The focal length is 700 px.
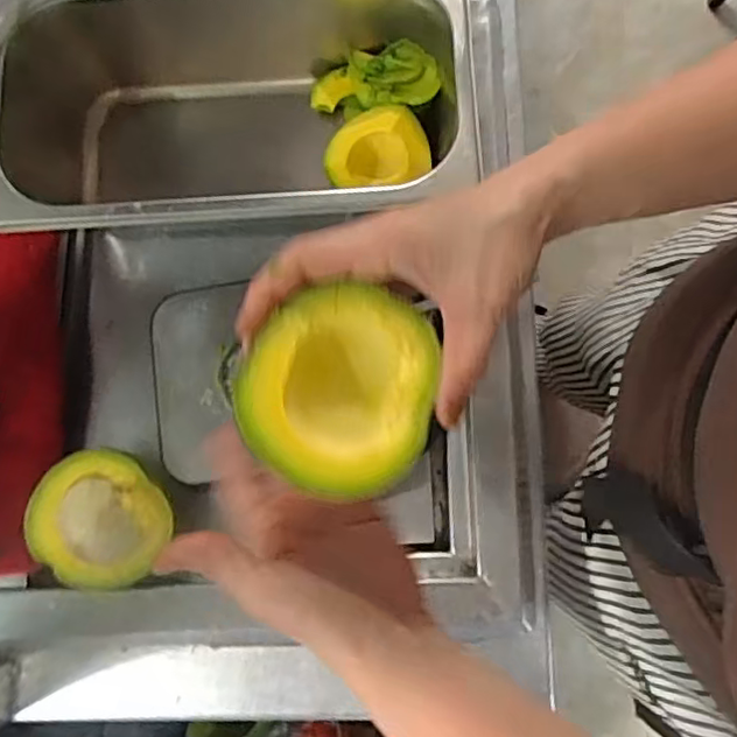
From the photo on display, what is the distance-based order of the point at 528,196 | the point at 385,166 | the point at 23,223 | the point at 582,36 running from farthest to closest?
the point at 582,36, the point at 385,166, the point at 23,223, the point at 528,196

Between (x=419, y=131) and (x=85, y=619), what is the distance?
401 millimetres

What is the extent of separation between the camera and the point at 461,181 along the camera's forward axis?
16.94 inches

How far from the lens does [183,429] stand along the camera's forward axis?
0.484 meters

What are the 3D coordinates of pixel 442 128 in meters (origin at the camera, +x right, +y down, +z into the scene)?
(0.054, -0.174, 0.500)

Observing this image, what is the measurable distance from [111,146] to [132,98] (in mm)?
45

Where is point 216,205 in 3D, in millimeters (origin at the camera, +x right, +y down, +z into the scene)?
(-96, -103, 441)

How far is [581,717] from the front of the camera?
120.9 cm

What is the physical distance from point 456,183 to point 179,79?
256mm

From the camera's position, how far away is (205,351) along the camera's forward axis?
49.4 centimetres

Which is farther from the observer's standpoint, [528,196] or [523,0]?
[523,0]

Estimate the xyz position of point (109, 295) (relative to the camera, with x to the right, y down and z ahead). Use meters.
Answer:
(-0.200, -0.057, 0.545)

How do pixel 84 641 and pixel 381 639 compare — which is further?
pixel 84 641

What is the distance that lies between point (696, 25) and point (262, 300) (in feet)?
4.872

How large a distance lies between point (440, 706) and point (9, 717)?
0.320 meters

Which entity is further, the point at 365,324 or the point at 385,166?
the point at 385,166

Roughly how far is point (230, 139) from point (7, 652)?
407 mm

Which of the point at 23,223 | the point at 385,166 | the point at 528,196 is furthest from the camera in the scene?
the point at 385,166

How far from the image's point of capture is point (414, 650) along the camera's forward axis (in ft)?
1.027

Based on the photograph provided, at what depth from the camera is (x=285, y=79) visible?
1.804ft

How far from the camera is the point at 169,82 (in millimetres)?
542

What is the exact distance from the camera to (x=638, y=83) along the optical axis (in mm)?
1303

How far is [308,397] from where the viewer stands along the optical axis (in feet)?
1.019
